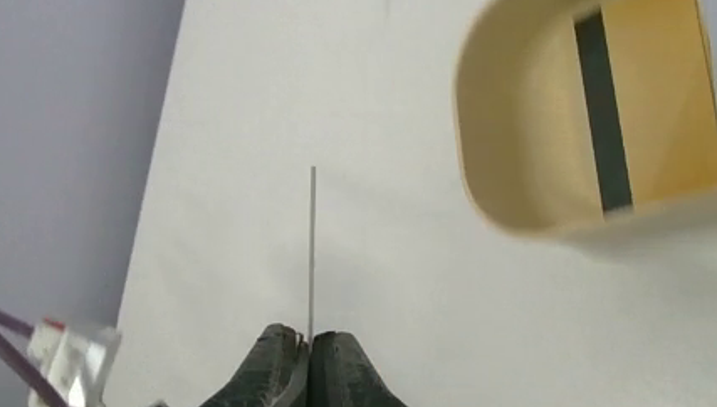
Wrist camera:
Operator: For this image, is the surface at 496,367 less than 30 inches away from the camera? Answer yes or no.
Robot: Yes.
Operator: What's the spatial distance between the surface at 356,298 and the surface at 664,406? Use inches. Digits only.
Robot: 7.1
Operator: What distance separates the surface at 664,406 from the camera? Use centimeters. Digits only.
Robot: 26.6
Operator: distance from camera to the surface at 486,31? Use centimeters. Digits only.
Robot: 30.1
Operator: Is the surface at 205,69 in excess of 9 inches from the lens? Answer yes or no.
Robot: Yes.
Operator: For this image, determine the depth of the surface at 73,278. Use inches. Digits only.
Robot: 27.3
